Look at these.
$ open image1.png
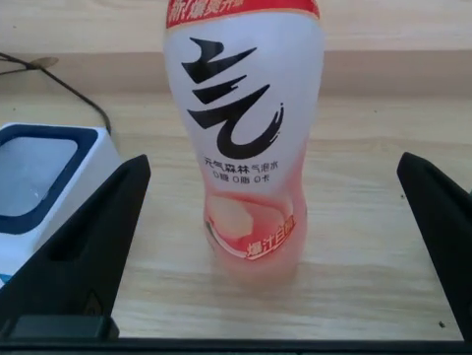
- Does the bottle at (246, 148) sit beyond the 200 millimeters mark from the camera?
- No
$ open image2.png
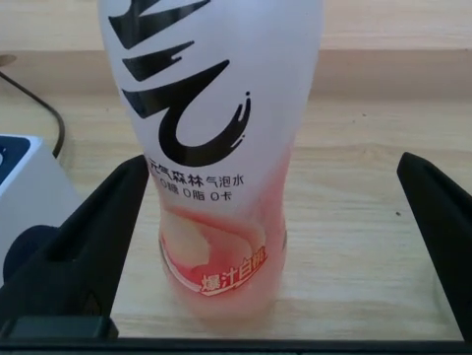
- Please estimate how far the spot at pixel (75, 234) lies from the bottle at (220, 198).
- 43 millimeters
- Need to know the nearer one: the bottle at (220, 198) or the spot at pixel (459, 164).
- The bottle at (220, 198)
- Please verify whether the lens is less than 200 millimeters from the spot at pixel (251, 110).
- Yes
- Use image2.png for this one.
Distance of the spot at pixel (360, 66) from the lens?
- 393 millimeters
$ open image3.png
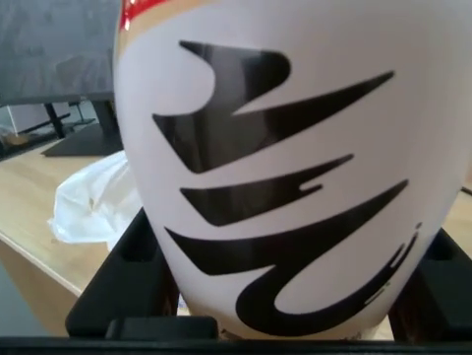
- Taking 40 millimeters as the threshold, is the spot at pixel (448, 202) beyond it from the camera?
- Yes
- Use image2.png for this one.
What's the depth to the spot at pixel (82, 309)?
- 74 millimeters
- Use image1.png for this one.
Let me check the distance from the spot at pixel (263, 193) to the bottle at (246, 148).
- 31 millimeters
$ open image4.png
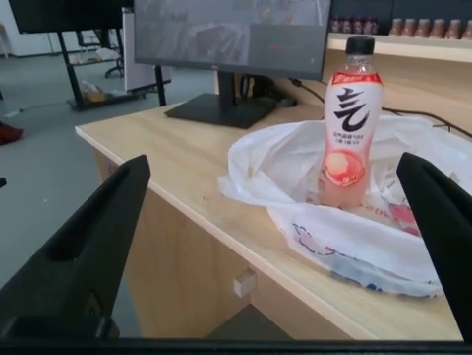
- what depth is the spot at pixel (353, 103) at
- 350 millimeters
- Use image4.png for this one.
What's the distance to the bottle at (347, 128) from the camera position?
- 366 millimeters
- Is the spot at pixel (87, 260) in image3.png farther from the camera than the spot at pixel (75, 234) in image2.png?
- Yes
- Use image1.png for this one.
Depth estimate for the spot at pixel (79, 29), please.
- 503 millimeters
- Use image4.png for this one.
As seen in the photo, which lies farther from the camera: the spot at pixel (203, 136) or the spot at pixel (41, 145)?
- The spot at pixel (41, 145)
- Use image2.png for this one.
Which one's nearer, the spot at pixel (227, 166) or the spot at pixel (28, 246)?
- The spot at pixel (227, 166)
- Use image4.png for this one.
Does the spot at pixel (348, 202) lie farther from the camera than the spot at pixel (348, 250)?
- Yes
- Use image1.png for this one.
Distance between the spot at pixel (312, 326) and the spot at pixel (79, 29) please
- 527 millimeters
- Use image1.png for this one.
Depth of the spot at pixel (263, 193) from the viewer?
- 156 millimeters
